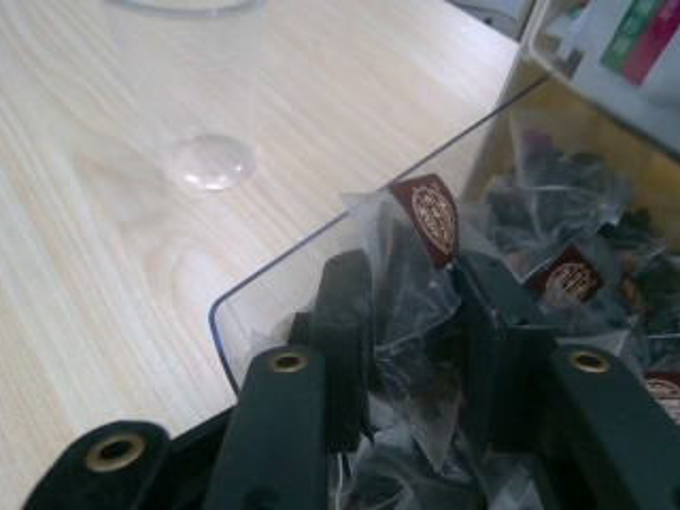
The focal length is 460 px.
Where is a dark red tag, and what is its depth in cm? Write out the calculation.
Position in the image: (421, 194)
Edge pixels: (413, 179), (454, 249)
Size in pixels = √((454 - 413)² + (249 - 179)²) = 81 px
Physical size ≈ 1.9 cm
Depth = focal length · physical size / size in pixels = 460 · 1.9 / 81 = 10.8 cm
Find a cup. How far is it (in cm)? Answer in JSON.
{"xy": [188, 41], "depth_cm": 17.0}
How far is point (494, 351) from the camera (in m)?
0.08
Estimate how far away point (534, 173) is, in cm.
16.6
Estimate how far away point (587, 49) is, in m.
0.13
